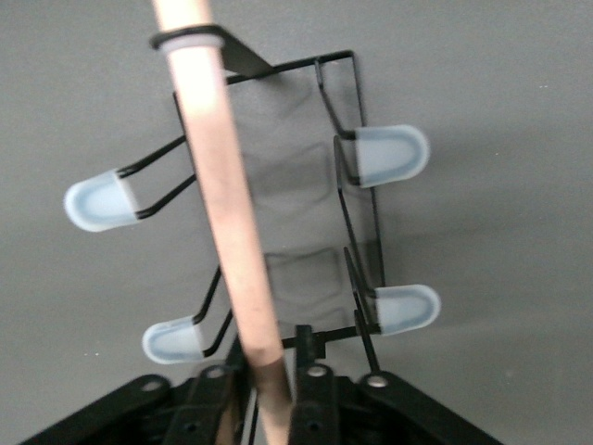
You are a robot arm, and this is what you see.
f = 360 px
Relative to point (x=187, y=57), point (x=486, y=257) is further back by 0.20 meters.
The extra depth of point (x=520, y=360) over point (x=109, y=405) is 0.22 meters.
Between point (x=275, y=239) and point (x=221, y=186), the one that comes first in depth is point (x=221, y=186).
The distance separating point (x=486, y=257) and point (x=520, y=360) is roughly 0.11 meters.
Relative to the camera, point (x=367, y=72) sits at a depth of 0.26 meters.
